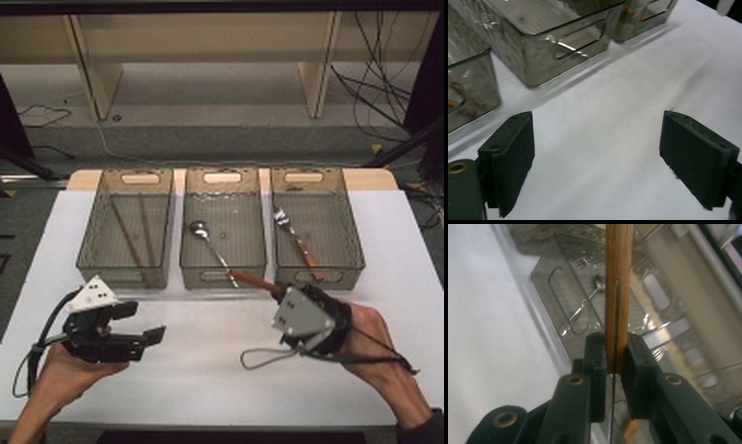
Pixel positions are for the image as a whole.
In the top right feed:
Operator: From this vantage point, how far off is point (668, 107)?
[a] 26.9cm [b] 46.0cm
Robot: [a] 26.9cm
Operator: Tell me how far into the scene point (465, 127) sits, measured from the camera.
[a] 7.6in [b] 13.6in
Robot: [a] 7.6in
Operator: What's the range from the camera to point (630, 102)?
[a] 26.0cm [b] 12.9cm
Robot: [a] 26.0cm
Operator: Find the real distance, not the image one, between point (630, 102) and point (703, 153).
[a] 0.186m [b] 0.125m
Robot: [a] 0.186m
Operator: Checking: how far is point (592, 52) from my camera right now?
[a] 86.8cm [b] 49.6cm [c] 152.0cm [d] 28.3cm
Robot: [d] 28.3cm
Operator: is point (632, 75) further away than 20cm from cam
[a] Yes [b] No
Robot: [a] Yes
